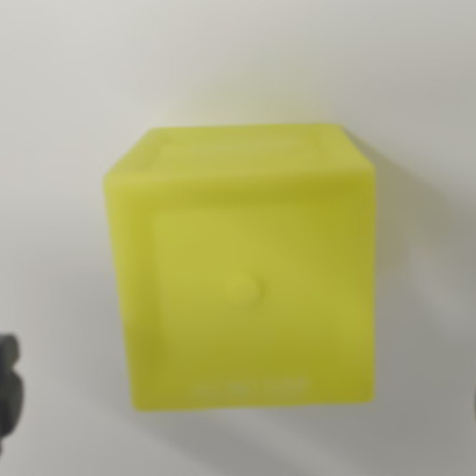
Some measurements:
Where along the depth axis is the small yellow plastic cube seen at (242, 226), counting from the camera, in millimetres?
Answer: Roughly 120 mm.
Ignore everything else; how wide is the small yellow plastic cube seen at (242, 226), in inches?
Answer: About 2.1 in across.
